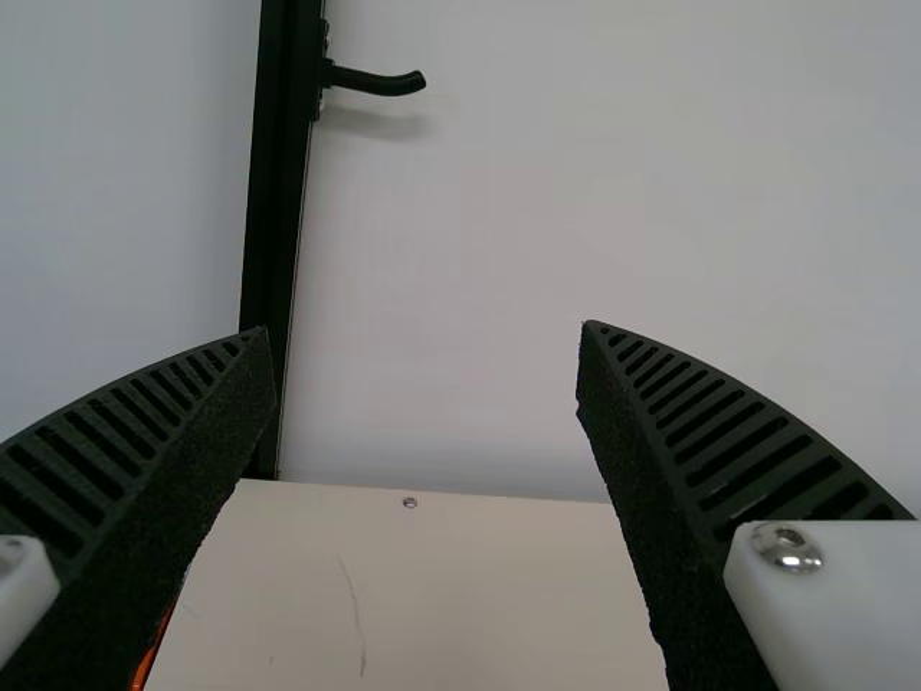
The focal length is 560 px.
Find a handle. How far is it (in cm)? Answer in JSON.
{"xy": [376, 81], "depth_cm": 49.0}
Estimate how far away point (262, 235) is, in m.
0.498
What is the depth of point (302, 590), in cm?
41.8
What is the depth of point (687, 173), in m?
0.569
